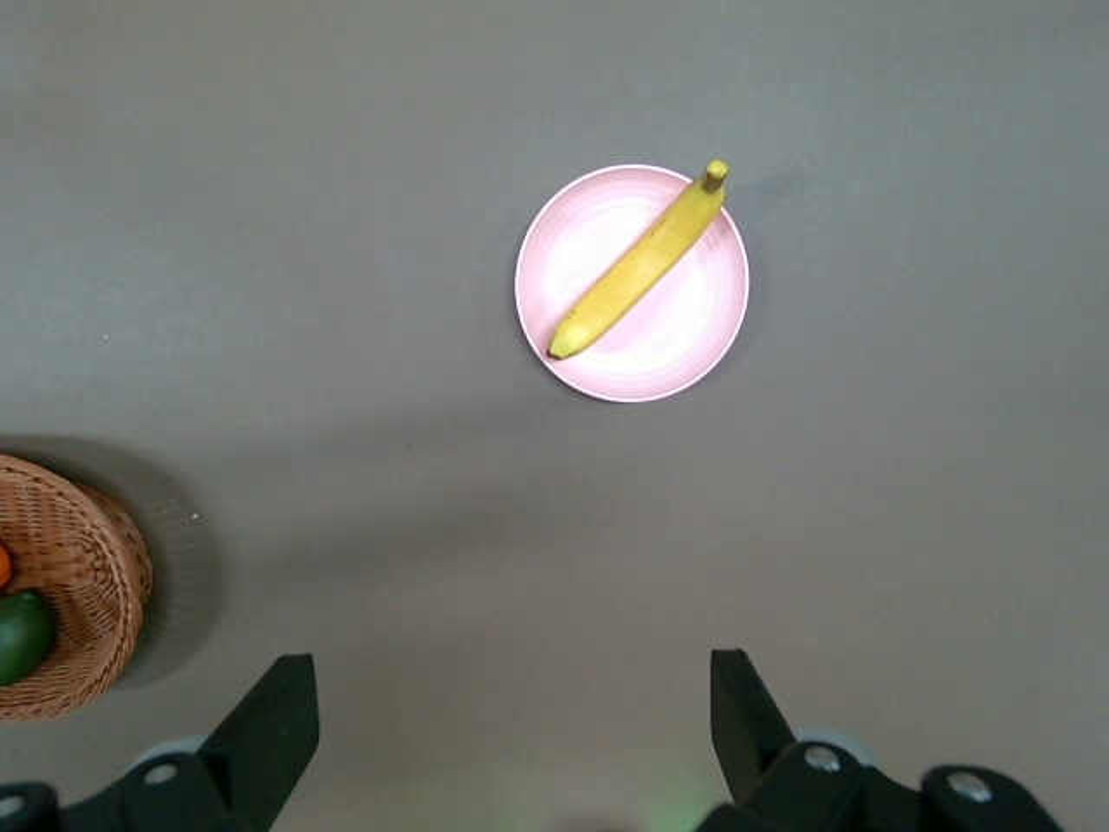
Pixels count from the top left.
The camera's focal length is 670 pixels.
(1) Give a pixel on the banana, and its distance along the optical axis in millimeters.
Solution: <640, 269>, 536 millimetres
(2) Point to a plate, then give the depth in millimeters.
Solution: <695, 340>, 585 millimetres
